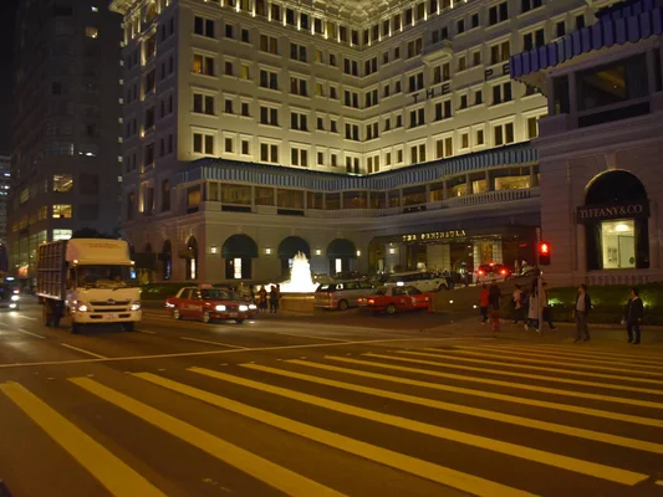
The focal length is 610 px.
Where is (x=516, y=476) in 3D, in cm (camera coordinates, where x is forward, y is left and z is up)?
(603, -183, -225)

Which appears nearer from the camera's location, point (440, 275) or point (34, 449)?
point (34, 449)

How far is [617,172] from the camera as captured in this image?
27.7 m

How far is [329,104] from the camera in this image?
225ft

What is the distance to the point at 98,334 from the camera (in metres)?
22.1

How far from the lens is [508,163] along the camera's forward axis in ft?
166

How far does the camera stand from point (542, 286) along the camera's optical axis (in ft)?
76.1

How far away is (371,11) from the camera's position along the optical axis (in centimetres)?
6998

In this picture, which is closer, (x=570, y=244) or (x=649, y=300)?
(x=649, y=300)

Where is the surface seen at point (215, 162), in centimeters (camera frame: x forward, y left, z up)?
(5583, 1046, 782)

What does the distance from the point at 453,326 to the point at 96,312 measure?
47.7 feet

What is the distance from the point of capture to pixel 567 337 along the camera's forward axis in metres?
21.7

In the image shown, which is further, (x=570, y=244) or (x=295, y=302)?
(x=295, y=302)

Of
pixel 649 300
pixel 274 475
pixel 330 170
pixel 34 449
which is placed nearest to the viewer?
pixel 274 475

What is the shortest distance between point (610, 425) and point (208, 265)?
48.9 m

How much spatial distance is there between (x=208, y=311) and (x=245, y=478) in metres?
22.4

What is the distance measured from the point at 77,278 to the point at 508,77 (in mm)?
45240

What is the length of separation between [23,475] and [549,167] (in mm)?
28167

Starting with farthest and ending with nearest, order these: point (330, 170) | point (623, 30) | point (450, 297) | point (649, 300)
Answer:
point (330, 170) > point (450, 297) > point (623, 30) > point (649, 300)

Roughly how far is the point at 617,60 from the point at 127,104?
55101mm

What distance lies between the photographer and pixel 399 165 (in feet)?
218

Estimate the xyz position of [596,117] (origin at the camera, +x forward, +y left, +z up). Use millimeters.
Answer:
(28647, -12468, 6175)

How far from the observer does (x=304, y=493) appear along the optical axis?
18.8 ft
